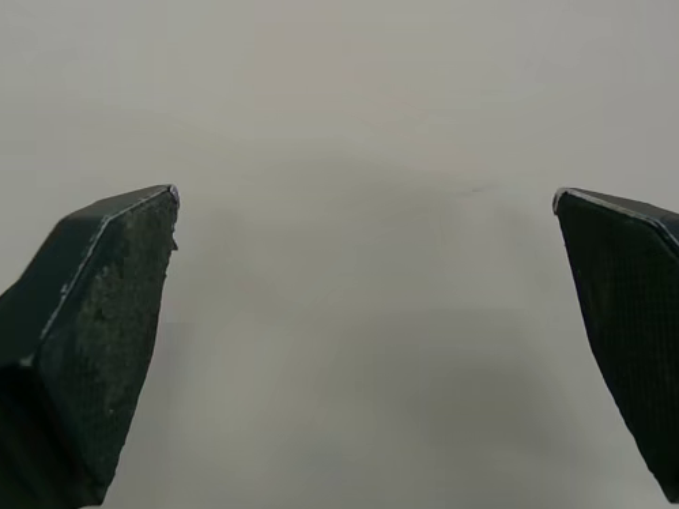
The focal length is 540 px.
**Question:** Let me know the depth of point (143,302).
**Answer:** 8.0 cm

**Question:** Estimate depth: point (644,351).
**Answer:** 7.1 cm

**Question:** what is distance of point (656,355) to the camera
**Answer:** 6.9 cm

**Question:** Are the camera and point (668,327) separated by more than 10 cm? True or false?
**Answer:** false

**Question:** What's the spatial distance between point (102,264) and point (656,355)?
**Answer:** 7.1 cm

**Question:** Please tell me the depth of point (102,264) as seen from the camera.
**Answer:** 6.6 cm

